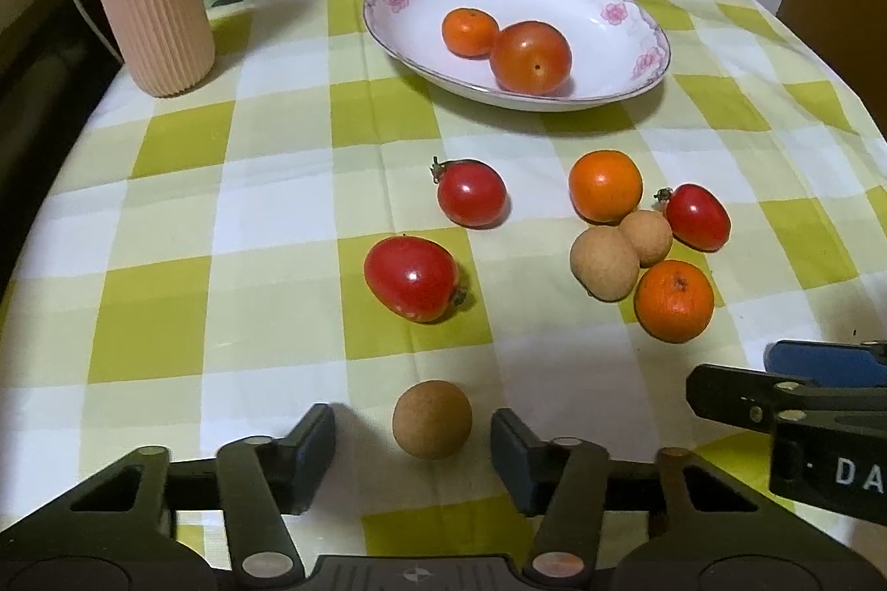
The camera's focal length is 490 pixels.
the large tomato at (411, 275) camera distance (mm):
172
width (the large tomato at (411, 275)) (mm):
30
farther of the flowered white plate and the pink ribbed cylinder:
flowered white plate
